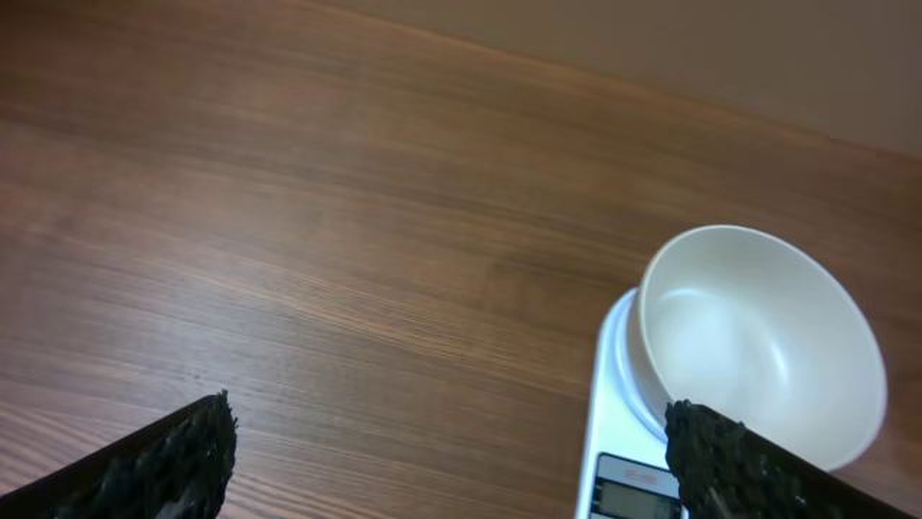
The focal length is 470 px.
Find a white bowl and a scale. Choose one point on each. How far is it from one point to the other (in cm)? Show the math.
White bowl: pixel (754, 345), depth ≈ 37.3 cm
Scale: pixel (628, 485), depth ≈ 33.4 cm
Offset across the image ≈ 14.8 cm
Depth offset = 37.3 − 33.4 = 3.9 cm
Straight-line distance = √(offset across the image² + depth offset²) = √(14.8² + 3.9²) = 15.3 cm
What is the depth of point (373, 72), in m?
0.52
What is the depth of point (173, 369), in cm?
35.4
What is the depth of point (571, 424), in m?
0.37
